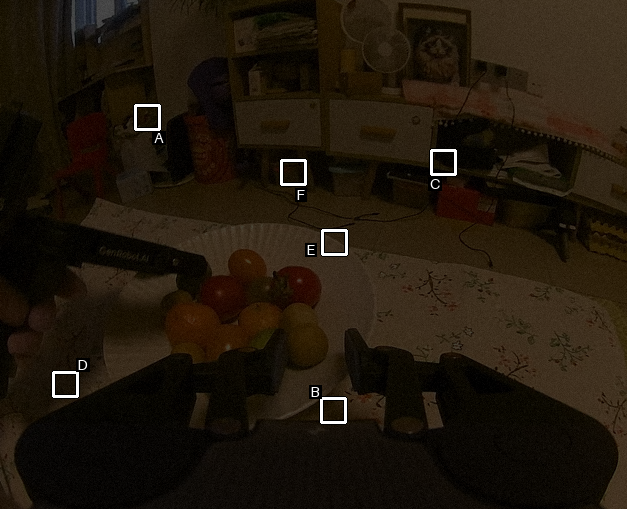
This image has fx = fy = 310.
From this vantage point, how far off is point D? 19.2 cm
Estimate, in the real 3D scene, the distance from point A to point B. 180.5 cm
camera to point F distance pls 126.4 cm
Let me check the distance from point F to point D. 117.5 cm
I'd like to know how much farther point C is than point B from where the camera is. 77.4 cm
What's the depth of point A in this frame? 143.8 cm
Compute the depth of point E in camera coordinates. 27.0 cm
